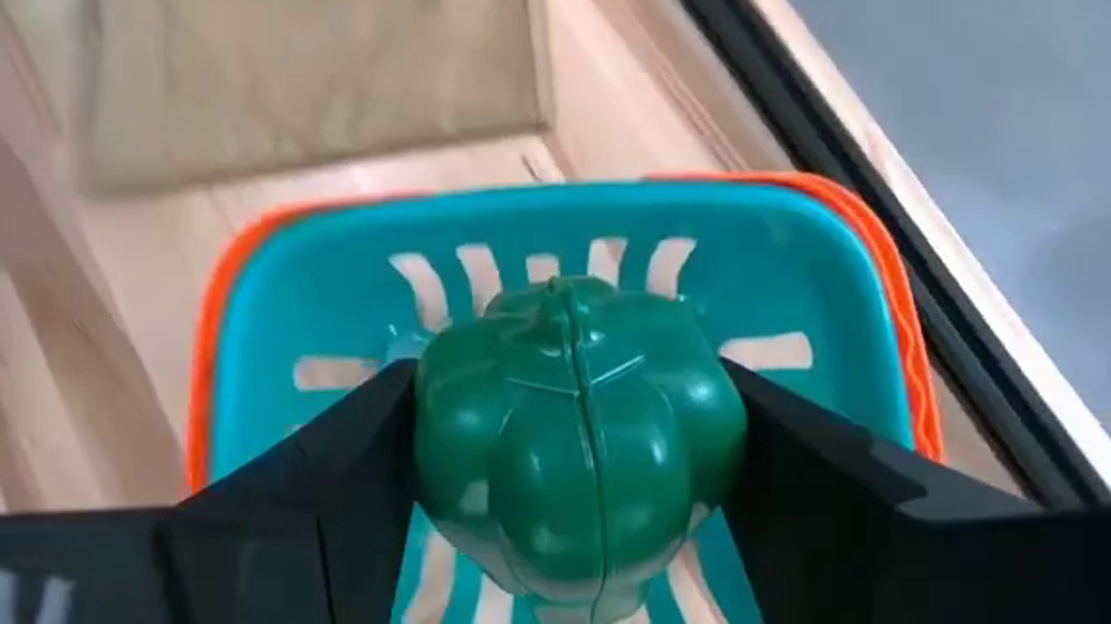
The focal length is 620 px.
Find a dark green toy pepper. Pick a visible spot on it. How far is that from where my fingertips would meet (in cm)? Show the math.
Where the fingertips would meet: at (572, 385), depth ≈ 10.9 cm
Dark green toy pepper: at (582, 432), depth ≈ 7.7 cm
Forward = object depth − fingertip depth = 7.7 − 10.9 = -3.2 cm
Right of the fingertips ≈ -0.2 cm
Down from the fingertips ≈ 0.1 cm
Straight-line distance = √(forward² + right² + down²) = √((-3.2)² + (-0.2)² + 0.1²) = 3.2 cm
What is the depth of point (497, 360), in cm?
8.6
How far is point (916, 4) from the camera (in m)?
0.29
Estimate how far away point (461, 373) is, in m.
0.09
